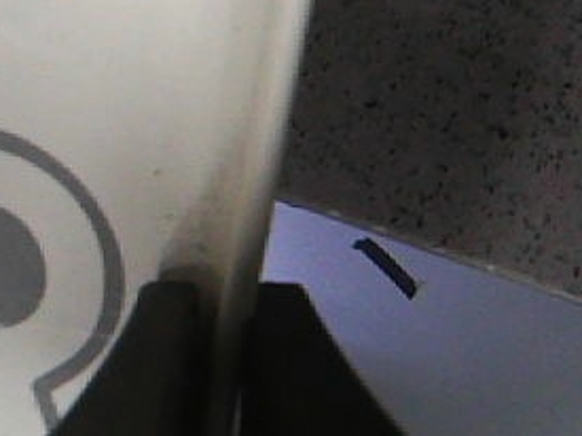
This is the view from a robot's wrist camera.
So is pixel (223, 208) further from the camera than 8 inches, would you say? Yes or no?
no
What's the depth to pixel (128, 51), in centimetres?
roughly 14.4 centimetres
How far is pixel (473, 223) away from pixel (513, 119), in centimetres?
roughly 2.9 centimetres
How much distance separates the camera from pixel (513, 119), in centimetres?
roughly 27.2 centimetres
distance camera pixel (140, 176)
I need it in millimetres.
roughly 146 millimetres
